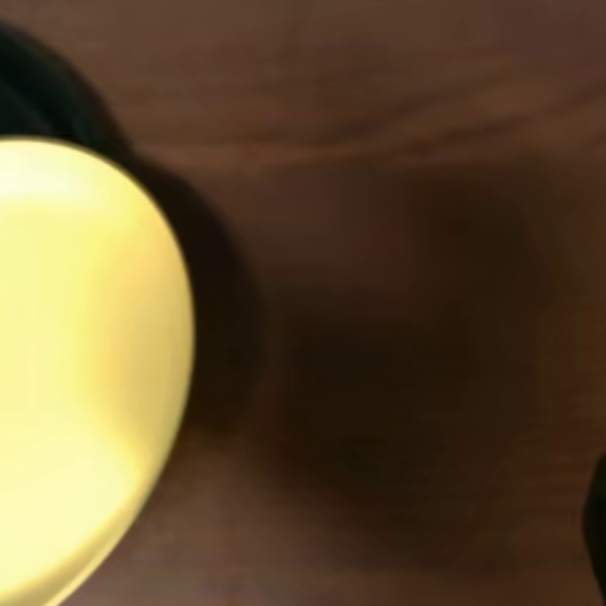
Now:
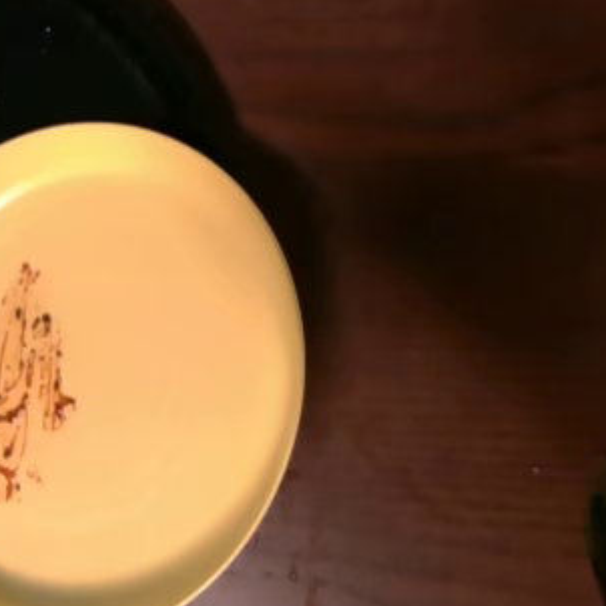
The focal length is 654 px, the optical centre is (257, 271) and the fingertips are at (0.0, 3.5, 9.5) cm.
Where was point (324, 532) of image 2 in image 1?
[238, 531]
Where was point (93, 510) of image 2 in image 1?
out of view
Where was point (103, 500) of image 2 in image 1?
out of view
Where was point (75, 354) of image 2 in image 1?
out of view
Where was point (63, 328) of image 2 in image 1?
out of view
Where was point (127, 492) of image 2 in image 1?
[19, 499]
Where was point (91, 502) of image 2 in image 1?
out of view
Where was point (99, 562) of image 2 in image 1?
out of view
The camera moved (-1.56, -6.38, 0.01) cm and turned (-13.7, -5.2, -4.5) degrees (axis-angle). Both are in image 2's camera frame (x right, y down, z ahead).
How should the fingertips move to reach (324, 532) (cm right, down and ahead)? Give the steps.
Match in image 1: (238, 531)
Lens distortion: small
Corrected for the turn = (238, 531) rotated by (13.7, 5.2, 4.5) degrees = (284, 363)
Disparity in y = 363 - 532 = -169 px
Pixels from centre = 363 - 271 = 92 px
Depth = (focal length * move down - pixels from centre * move ahead) / disparity = (654 * (-6.38) - 92 * 0.01) / (-169) = (-4172.52 - 0.92) / (-169) = -4173.44 / (-169) = 24.7 cm
Right of the camera = (x - centre x) * depth / focal length = (324 - 257) * 24.7 / 654 = 2.5 cm
Down from the camera = (y - centre y) * depth / focal length = (532 - 271) * 24.7 / 654 = 9.9 cm
From the fingertips = (right, down, depth) - fingertips = (2.5, 9.9, 24.7) - (0.0, 3.5, 9.5) = (2.5, 6.4, 15.2) cm
Would closing now pinch that exact spot? no
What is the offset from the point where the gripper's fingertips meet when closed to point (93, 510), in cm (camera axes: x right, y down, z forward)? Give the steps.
Match in image 1: out of view, so can't triangulate
Depth: about 23.9 cm
Right of the camera = (x - centre x) * depth / focal length = (93 - 257) * 23.9 / 654 = -6.0 cm
Down from the camera = (y - centre y) * depth / focal length = (510 - 271) * 23.9 / 654 = 8.7 cm
From the fingertips = (right, down, depth) - fingertips = (-6.0, 8.7, 23.9) - (0.0, 3.5, 9.5) = (-6.0, 5.2, 14.4) cm
Would closing now pinch that exact spot? no
